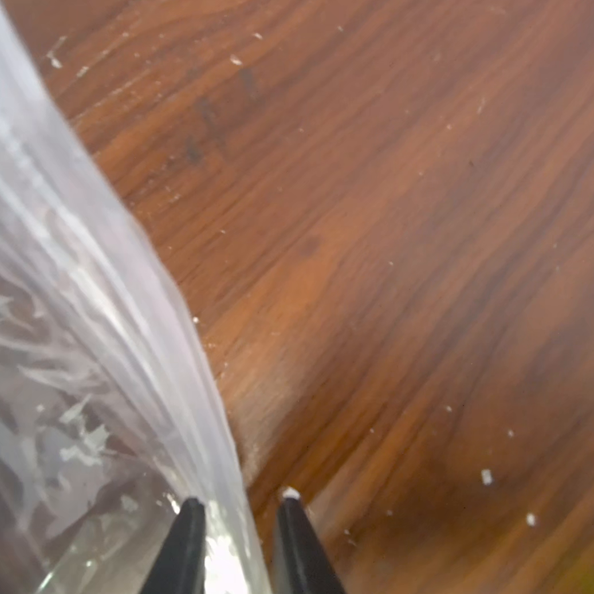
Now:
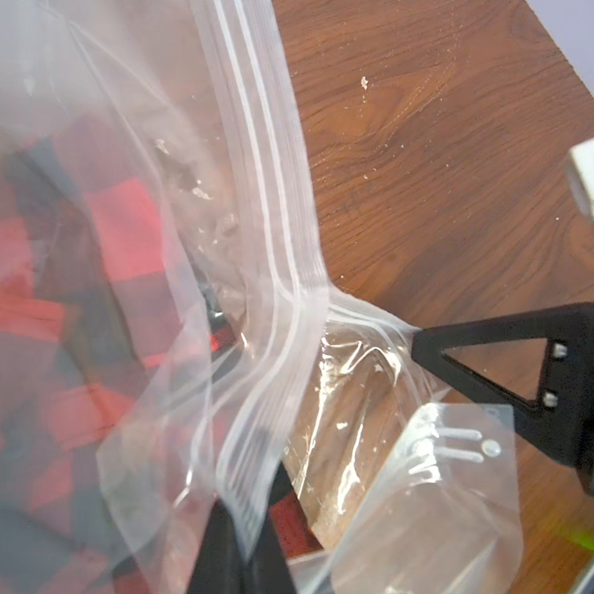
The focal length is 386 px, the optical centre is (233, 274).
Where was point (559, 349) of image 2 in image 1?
moved
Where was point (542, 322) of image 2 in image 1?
moved
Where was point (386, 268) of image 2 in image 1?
[298, 276]
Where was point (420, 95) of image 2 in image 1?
out of view
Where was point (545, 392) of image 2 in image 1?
moved
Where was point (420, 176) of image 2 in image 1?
[372, 33]
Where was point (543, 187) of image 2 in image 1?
out of view
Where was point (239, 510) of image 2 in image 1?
moved
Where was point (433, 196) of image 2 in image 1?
[403, 76]
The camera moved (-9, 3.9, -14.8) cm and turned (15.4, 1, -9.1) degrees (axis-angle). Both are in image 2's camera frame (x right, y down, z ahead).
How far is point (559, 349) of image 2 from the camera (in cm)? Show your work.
Match in image 1: it moved, so can't triangulate
Depth ≈ 16.9 cm
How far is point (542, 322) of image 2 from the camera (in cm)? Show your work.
Match in image 1: it moved, so can't triangulate
Depth ≈ 17.5 cm
